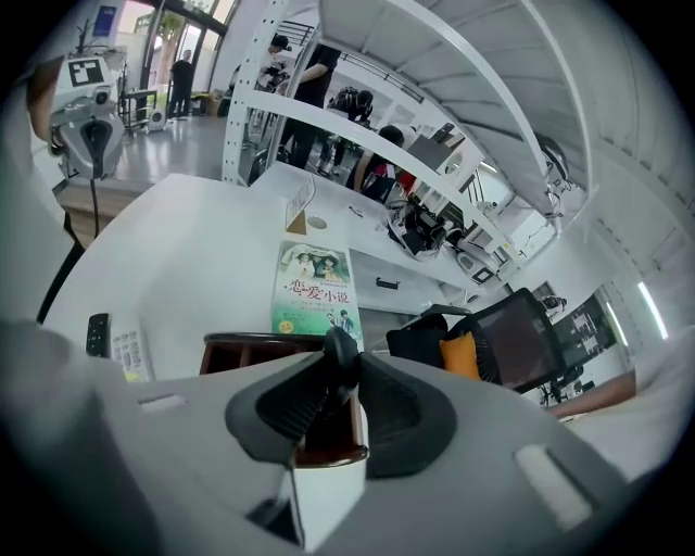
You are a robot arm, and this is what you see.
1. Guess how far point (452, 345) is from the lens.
73 cm
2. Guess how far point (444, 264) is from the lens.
106 cm
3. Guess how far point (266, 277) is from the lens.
28 cm
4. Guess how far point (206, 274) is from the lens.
23 cm
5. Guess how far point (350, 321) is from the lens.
28 cm
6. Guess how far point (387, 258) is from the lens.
80 cm
